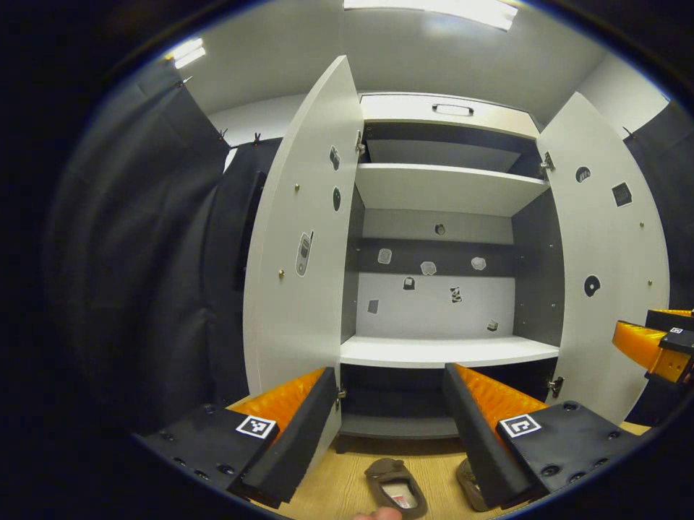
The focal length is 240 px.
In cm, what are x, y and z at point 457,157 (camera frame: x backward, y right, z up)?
(-63.0, 34.6, 39.3)

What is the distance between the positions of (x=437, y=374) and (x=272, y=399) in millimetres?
637

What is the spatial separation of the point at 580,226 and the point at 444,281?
431mm

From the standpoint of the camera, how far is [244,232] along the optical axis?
108.2 cm

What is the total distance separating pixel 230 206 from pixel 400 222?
855mm

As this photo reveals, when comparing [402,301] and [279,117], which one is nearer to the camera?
[402,301]

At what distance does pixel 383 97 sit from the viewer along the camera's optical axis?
55.6 cm

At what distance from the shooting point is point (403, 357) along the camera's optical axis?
1.342ft

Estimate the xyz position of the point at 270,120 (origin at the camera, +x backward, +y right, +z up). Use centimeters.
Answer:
(-120.3, -55.5, 101.7)

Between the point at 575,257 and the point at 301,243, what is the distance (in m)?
0.505

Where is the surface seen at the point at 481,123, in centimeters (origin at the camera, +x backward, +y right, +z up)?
(-46.1, 35.3, 44.5)

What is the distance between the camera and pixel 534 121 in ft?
1.370

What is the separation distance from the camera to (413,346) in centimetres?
51.0

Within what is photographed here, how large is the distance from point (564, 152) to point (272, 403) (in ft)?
2.193

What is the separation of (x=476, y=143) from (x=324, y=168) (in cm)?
52.7

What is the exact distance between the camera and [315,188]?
0.292m

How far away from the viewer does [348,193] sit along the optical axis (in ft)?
1.516

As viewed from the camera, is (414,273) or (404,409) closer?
(404,409)

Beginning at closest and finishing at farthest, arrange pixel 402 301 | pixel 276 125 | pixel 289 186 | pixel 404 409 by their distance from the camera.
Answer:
pixel 289 186 → pixel 404 409 → pixel 402 301 → pixel 276 125

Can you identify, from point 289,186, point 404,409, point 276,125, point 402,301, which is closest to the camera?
point 289,186

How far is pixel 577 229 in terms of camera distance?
28.9 centimetres

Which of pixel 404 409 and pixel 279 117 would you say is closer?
pixel 404 409

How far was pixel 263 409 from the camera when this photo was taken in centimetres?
9.3
